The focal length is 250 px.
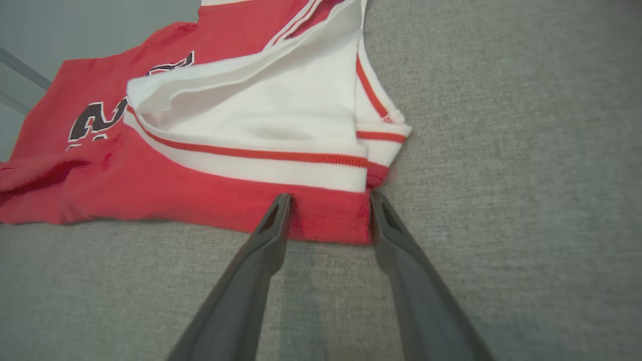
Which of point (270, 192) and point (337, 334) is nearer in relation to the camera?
point (337, 334)

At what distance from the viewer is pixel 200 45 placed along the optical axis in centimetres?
20.8

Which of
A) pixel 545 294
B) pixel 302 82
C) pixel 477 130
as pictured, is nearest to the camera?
pixel 545 294

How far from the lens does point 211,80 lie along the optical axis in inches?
6.03

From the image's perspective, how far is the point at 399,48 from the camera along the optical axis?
0.423 feet

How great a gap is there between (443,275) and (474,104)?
6.9 centimetres

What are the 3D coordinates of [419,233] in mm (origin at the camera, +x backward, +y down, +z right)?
(-87, 19, 34)

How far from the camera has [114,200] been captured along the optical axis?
5.83 inches

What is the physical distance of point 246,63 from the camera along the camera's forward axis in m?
0.151

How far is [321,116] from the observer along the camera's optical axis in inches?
4.77

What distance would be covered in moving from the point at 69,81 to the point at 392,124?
0.381 meters

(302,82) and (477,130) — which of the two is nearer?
(477,130)

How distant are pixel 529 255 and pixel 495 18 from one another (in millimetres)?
113

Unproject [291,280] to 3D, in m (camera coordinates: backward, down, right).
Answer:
(-0.095, 0.039, -0.012)

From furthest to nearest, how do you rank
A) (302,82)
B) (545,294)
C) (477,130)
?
(302,82) > (477,130) > (545,294)

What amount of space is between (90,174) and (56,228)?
0.147 feet

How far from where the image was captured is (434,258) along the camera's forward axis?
3.22 inches

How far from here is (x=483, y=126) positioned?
9.5cm

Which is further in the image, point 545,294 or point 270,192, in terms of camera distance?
point 270,192

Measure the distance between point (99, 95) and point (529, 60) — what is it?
34.1cm

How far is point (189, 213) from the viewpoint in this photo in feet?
0.399

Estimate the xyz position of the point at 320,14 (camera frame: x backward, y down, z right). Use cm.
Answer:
(-16.3, -10.9, -0.1)

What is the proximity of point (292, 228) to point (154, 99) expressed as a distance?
0.129 m
